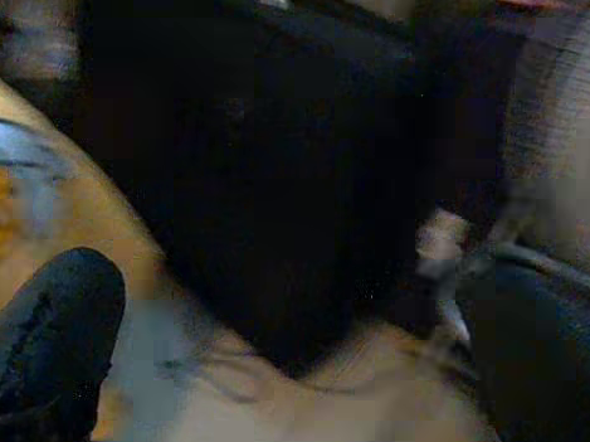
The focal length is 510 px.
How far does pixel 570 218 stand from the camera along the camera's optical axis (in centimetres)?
45.6

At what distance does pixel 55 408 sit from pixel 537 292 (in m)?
0.074

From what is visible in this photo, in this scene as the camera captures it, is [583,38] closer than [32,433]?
No

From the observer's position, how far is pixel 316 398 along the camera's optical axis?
0.851 m

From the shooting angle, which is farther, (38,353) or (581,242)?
(581,242)

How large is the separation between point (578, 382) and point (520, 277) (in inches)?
0.88

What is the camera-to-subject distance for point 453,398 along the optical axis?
34.59 inches

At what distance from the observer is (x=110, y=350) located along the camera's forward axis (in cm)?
8.4

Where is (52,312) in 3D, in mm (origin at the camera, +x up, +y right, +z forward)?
(-13, -34, 69)

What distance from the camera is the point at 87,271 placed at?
0.274ft

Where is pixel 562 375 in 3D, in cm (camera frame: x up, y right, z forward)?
(-2.2, 3.7, 7.4)

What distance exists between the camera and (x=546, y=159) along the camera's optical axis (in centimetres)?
45.6

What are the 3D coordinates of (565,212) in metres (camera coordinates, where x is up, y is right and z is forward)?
(0.007, 0.232, 0.459)

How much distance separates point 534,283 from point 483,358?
1.7 cm

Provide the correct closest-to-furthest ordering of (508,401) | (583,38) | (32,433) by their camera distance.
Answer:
1. (32,433)
2. (508,401)
3. (583,38)

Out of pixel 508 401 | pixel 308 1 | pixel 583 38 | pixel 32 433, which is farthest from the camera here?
pixel 308 1

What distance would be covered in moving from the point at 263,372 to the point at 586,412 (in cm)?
84.0

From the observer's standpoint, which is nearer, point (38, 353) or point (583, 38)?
point (38, 353)

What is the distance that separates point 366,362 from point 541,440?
2.825 feet

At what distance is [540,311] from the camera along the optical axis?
0.081 meters

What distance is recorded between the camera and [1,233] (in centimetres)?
48.4

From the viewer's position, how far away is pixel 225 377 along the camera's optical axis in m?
0.856

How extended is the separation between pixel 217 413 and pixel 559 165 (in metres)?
0.618
